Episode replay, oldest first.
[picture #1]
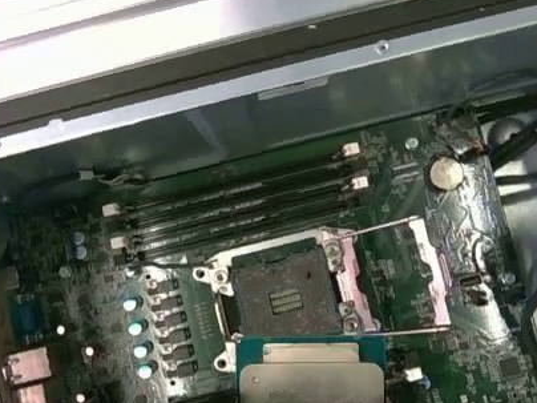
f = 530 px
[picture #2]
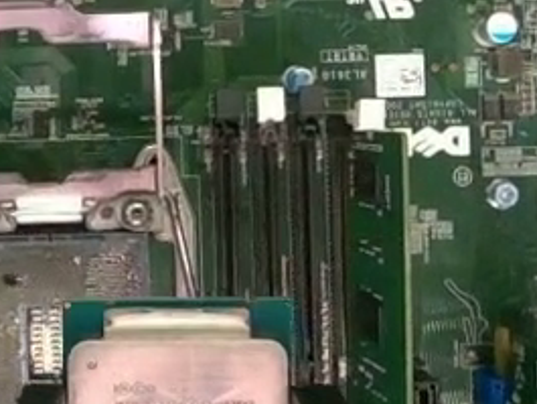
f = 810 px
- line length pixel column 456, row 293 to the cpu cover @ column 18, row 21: 13.7cm
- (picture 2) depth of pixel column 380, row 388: 20.6cm
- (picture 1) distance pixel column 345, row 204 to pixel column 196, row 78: 16.1cm
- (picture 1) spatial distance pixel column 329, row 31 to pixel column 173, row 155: 14.6cm
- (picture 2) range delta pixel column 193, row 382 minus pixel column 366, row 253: -5.1cm
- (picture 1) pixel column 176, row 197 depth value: 32.8cm
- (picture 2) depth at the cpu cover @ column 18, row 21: 20.2cm
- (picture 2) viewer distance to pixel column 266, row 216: 21.7cm
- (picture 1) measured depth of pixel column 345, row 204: 31.9cm
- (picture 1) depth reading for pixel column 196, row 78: 18.2cm
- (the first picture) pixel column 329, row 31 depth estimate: 18.0cm
